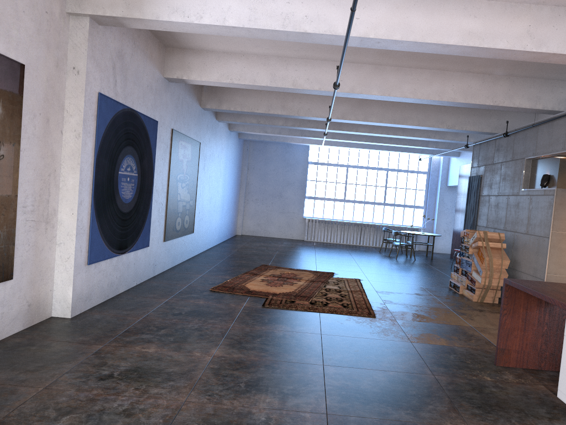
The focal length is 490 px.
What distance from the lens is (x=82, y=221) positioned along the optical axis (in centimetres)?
583

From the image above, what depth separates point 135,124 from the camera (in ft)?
23.7

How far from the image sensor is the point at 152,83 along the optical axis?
309 inches

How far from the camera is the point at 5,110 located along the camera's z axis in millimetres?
4549

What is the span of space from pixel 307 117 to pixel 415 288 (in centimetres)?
454

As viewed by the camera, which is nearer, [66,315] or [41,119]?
[41,119]

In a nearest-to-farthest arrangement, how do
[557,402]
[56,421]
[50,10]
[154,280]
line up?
[56,421] → [557,402] → [50,10] → [154,280]

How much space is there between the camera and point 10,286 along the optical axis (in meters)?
4.89

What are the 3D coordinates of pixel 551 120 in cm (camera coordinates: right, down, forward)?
(407, -168, 806)

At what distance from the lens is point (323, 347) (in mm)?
5471

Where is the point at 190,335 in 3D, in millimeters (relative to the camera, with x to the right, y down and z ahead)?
(-1267, 1255, 5471)

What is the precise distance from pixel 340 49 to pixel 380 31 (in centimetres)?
226

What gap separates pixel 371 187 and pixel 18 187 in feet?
48.8

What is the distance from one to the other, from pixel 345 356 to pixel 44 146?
393 centimetres

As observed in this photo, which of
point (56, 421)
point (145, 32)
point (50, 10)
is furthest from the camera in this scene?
point (145, 32)

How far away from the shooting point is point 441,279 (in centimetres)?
1146

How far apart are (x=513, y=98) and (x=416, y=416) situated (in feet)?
20.6

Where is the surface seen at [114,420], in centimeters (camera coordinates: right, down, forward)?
(-131, 136, 339)

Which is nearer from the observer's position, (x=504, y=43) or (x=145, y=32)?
(x=504, y=43)

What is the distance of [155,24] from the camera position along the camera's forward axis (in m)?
5.60

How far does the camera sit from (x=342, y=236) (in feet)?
60.5

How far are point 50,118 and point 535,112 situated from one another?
7.55 metres

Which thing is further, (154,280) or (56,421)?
(154,280)
